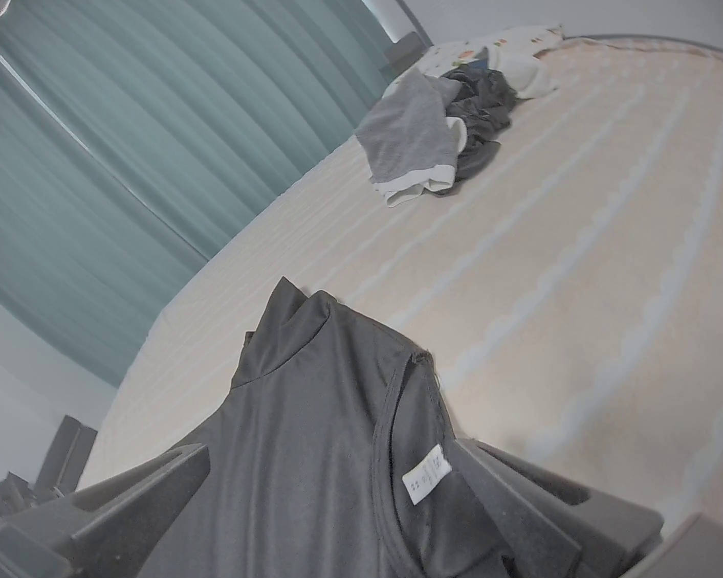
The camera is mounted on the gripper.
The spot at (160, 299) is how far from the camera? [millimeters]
The camera is 1510 mm from the spot at (160, 299).

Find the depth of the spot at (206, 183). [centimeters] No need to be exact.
It's roughly 129 cm from the lens.

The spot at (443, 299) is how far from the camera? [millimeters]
It's 234 mm away.

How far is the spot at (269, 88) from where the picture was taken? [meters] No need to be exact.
Roughly 1.18 m.

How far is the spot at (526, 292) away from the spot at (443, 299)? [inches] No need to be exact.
3 in

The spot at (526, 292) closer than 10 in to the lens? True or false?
True.

